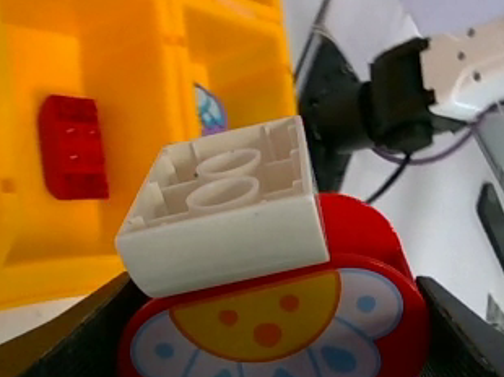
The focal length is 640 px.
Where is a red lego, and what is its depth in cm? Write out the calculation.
Position in the image: (69, 121)
Edge pixels: (64, 96), (78, 199)
Size in the image = √((78 - 64)² + (199 - 96)²) = 104 px
Actual size ≈ 6.2 cm
Distance = focal length · actual size / size in the image = 640 · 6.2 / 104 = 38.2 cm
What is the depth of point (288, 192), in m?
0.11
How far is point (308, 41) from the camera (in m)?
0.66
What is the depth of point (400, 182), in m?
0.78
